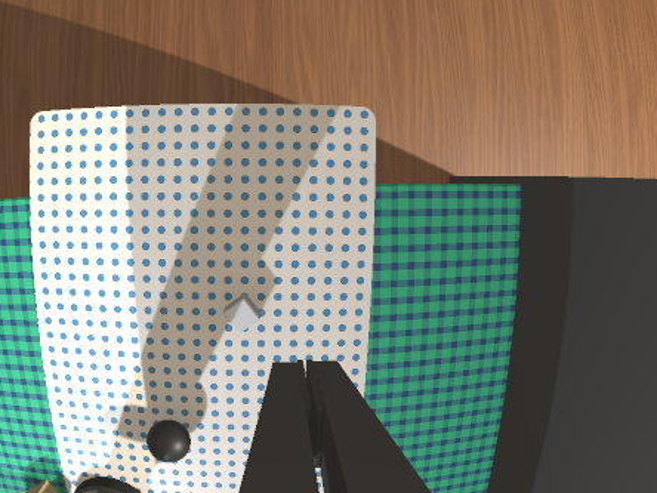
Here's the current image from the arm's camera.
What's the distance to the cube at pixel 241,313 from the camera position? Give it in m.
~0.363 metres
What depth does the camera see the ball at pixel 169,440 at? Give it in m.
~0.355 metres
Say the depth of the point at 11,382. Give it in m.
~0.363 metres
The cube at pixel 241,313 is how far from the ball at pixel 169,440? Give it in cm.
~12.9 centimetres
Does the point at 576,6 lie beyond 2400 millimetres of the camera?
No
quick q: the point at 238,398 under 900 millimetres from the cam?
Yes
